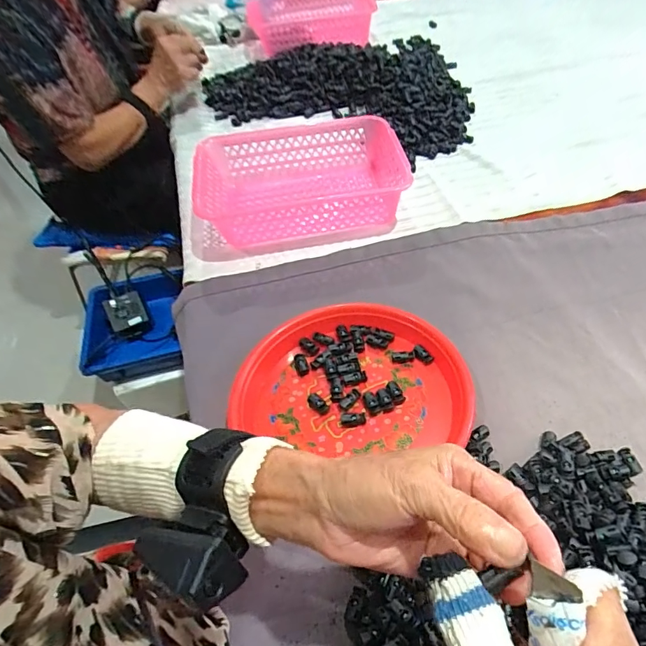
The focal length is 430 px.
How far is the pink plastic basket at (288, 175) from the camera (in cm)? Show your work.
Endpoints: (192, 203), (412, 173)
Real size ≈ 34.9 cm
Apparent size = √((412 - 192)² + (203 - 173)²) = 222 px
Distance = focal length · real size / apparent size = 430 · 34.9 / 222 = 67.6 cm
